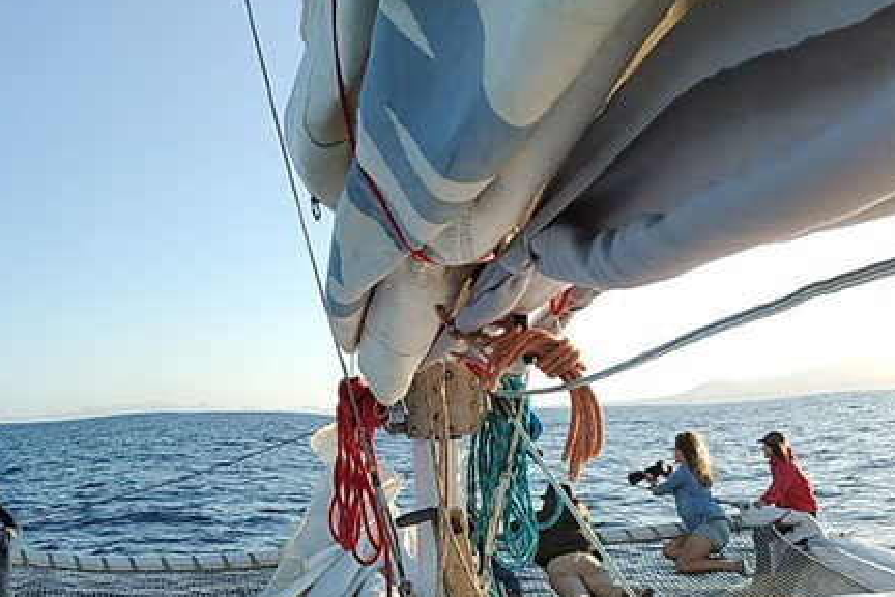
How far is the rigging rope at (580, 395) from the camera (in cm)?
216.8
